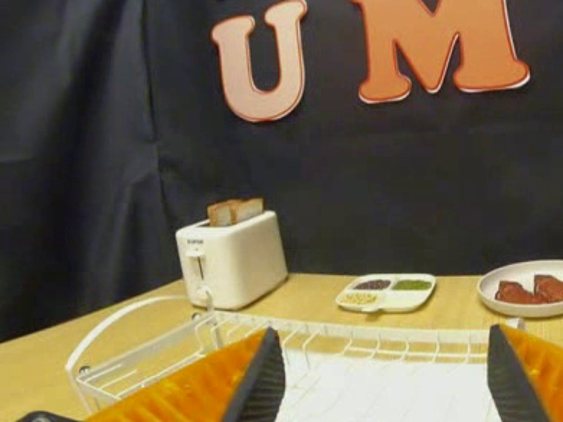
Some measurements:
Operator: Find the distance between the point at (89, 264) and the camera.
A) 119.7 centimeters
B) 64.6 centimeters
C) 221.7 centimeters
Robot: A
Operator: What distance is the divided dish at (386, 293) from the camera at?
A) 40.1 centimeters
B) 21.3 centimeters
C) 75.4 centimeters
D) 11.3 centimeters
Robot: C
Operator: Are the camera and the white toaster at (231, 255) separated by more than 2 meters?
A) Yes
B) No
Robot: B
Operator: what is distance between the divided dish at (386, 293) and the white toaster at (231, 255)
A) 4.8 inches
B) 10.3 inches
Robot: B
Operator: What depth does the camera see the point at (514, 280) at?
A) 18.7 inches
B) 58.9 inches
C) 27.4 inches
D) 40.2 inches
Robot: C
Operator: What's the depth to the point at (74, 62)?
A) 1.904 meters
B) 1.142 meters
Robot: B
